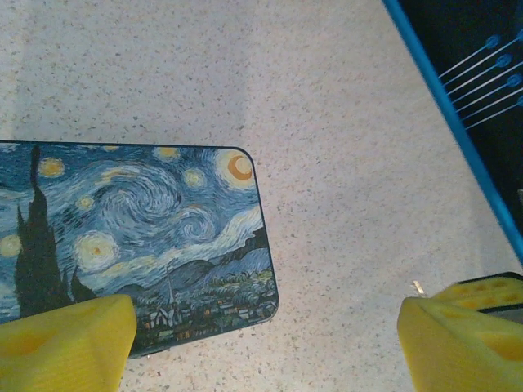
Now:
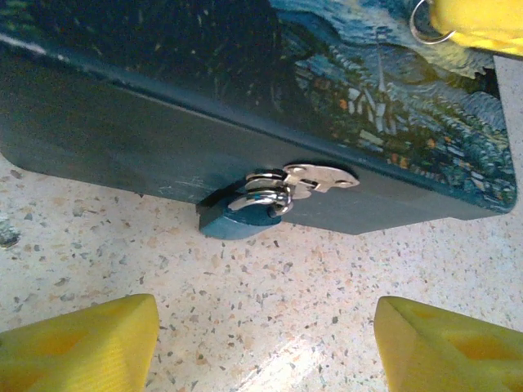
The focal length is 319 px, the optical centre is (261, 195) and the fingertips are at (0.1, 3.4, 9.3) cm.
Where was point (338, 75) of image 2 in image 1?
[143, 311]
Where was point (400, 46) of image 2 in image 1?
[183, 265]
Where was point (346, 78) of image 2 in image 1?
[148, 309]
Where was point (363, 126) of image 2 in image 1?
[160, 329]
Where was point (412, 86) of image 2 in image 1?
[193, 285]
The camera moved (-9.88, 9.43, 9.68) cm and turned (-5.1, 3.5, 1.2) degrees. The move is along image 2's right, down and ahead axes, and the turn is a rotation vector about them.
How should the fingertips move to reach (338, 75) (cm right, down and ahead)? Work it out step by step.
In image 1: (143, 311)
Lens distortion: small
Corrected for the turn = (143, 311) rotated by (5.1, -3.5, -1.2) degrees = (126, 285)
Disparity in x = 126 - 338 = -212 px
Pixels from centre = 126 - 261 = -135 px
Depth = (focal length × move right - pixels from centre × move ahead) / disparity = (319 × (-9.88) - (-135) × 9.68) / (-212) = (-3151.72 - (-1306.8)) / (-212) = -1844.92 / (-212) = 8.7 cm
Right of the camera = (x - centre x) × depth / focal length = (338 - 261) × 8.7 / 319 = 2.1 cm
Down from the camera = (y - centre y) × depth / focal length = (75 - 195) × 8.7 / 319 = -3.3 cm
From the fingertips = (right, down, depth) - fingertips = (2.1, -3.3, 8.7) - (0.1, 3.4, 9.3) = (2.0, -6.7, -0.6) cm
Between the fingers? no
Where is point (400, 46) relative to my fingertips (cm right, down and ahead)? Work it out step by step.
In image 1: (183, 265)
Lens distortion: small
Corrected for the turn = (183, 265) rotated by (5.1, -3.5, -1.2) degrees = (165, 238)
Disparity in x = 165 - 400 = -235 px
Pixels from centre = 165 - 261 = -96 px
Depth = (focal length × move right - pixels from centre × move ahead) / disparity = (319 × (-9.88) - (-96) × 9.68) / (-235) = (-3151.72 - (-929.28)) / (-235) = -2222.44 / (-235) = 9.5 cm
Right of the camera = (x - centre x) × depth / focal length = (400 - 261) × 9.5 / 319 = 4.1 cm
Down from the camera = (y - centre y) × depth / focal length = (46 - 195) × 9.5 / 319 = -4.4 cm
From the fingertips = (right, down, depth) - fingertips = (4.1, -4.4, 9.5) - (0.1, 3.4, 9.3) = (4.0, -7.8, 0.2) cm
Between the fingers? no
